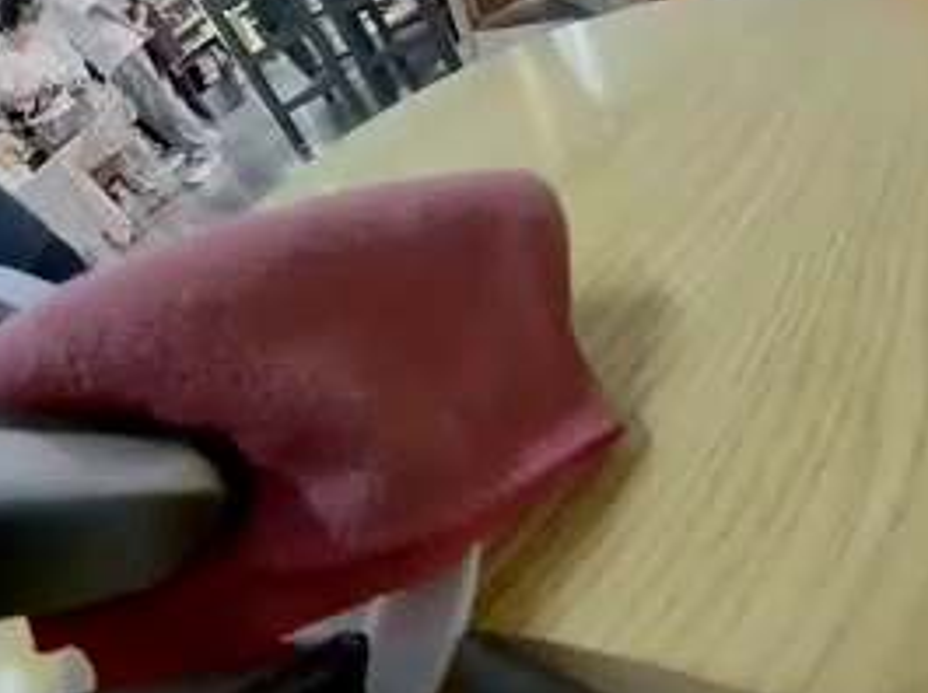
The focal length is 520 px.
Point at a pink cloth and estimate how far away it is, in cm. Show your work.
Location: (379, 344)
Edge pixels: (216, 226), (372, 597)
Size in the image = √((372 - 216)² + (597 - 226)²) = 402 px
True size ≈ 7.7 cm
Distance = focal length · true size / size in the image = 520 · 7.7 / 402 = 10.0 cm
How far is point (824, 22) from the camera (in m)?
0.199
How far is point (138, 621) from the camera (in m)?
0.088
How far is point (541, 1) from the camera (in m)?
2.305
